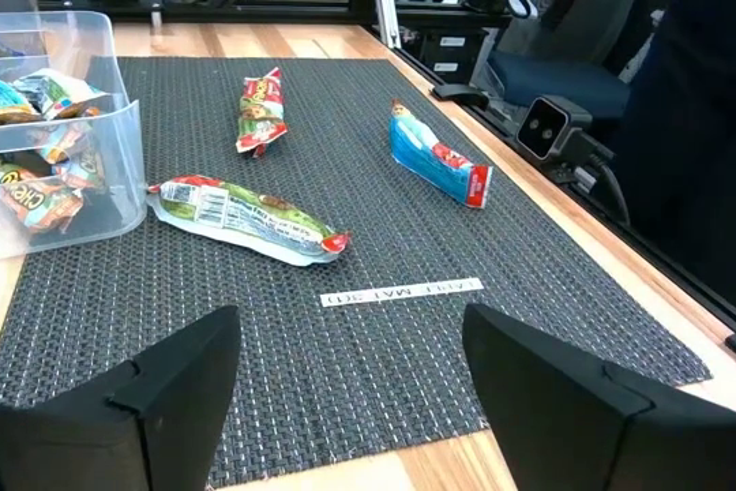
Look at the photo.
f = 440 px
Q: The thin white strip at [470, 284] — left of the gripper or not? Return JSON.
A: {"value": false}
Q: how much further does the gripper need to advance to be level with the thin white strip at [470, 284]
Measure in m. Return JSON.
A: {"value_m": 0.157}
